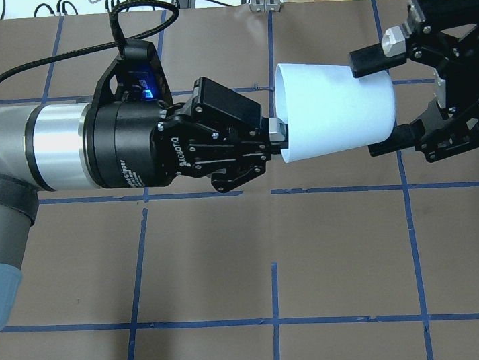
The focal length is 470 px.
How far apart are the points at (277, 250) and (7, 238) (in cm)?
51.8
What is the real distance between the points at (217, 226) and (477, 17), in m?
0.63
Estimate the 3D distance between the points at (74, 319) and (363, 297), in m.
0.49
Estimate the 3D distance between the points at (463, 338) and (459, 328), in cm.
1.8
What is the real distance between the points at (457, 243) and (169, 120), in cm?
63.2
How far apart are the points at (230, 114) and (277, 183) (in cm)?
53.7
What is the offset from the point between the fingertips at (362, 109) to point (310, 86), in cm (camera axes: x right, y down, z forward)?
-4.4, -1.2, -2.7
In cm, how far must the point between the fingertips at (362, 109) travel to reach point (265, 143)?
8.3
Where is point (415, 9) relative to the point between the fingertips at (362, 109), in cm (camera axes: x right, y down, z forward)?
2.1, -5.3, -6.6
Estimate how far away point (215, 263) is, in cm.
83.0
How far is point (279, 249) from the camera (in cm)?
83.4
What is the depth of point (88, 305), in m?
0.81
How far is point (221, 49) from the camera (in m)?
1.03
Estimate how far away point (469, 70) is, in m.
0.33
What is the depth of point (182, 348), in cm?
77.4
